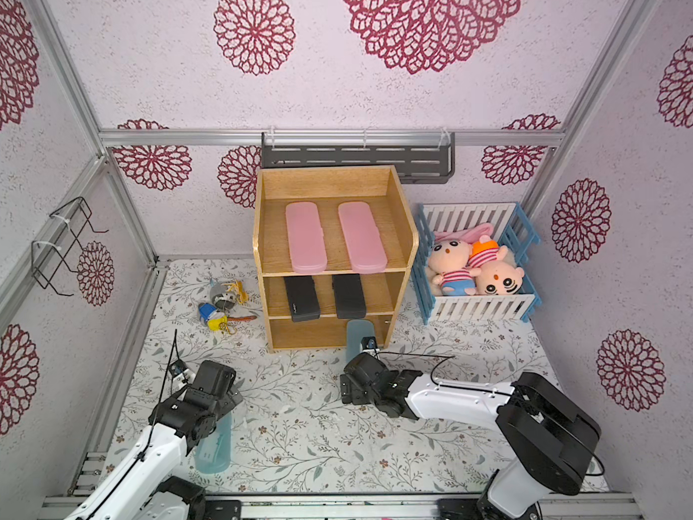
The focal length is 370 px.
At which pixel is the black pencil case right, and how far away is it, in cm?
(350, 284), 92.5 cm
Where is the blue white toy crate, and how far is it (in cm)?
(514, 230), 115.4 cm
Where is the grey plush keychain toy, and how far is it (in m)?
(222, 300), 1.052 m
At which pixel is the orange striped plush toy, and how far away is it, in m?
(494, 273), 1.007 m
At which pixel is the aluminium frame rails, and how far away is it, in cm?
(569, 519), 77.1 cm
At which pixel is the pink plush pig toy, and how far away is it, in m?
(449, 255), 1.030 m
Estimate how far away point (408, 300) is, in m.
1.13
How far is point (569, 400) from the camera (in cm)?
48.9
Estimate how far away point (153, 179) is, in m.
1.06
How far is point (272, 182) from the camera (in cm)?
88.2
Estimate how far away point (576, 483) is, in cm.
44.5
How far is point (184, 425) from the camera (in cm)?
56.3
